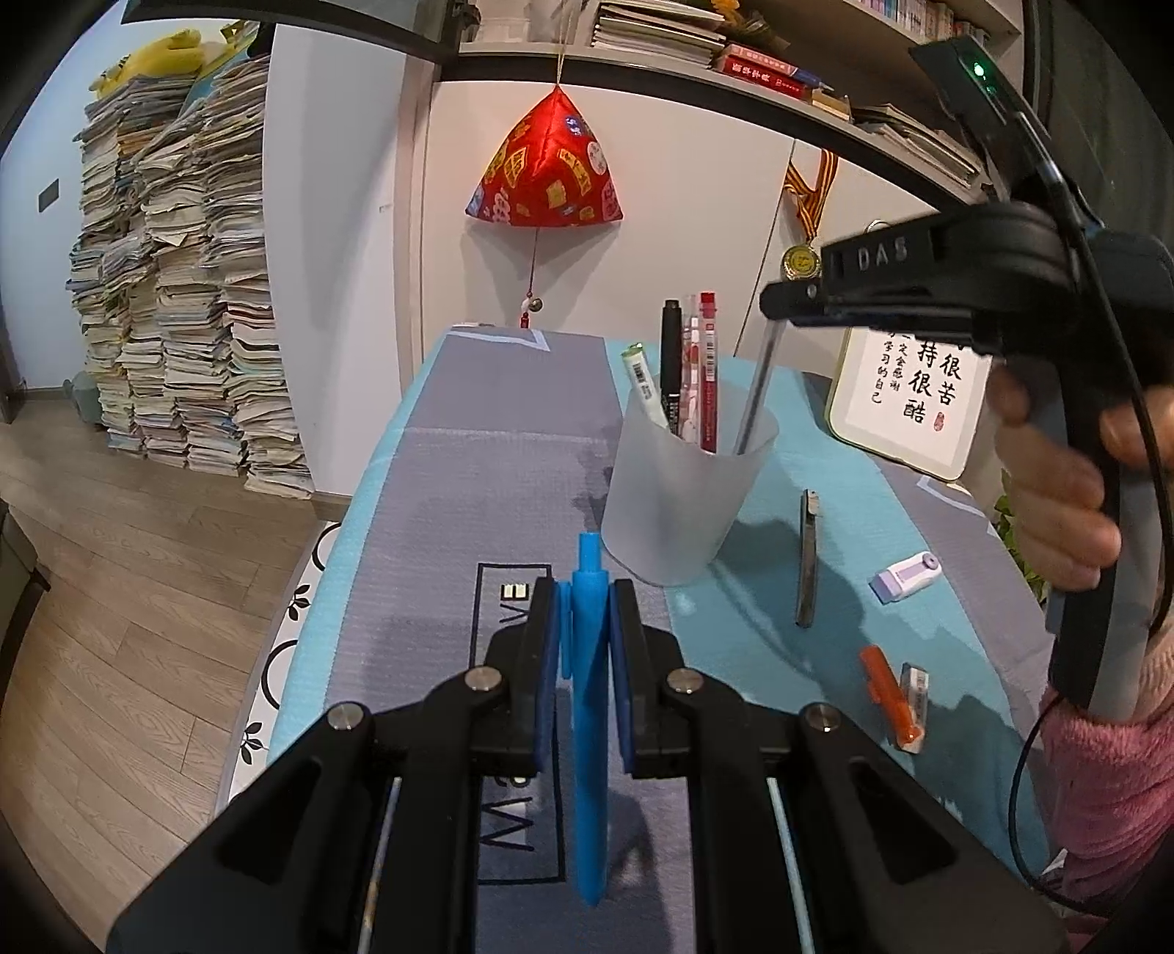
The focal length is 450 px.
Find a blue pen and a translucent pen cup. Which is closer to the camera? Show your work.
Blue pen: at (588, 581), depth ~ 11.9 cm
Translucent pen cup: at (674, 498), depth ~ 20.3 cm
Comparison: 11.9 < 20.3
Answer: blue pen
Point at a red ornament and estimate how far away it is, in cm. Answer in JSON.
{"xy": [548, 177], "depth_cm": 39.7}
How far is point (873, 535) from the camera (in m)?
0.302
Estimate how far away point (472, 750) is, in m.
0.060
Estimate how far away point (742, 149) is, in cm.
48.6
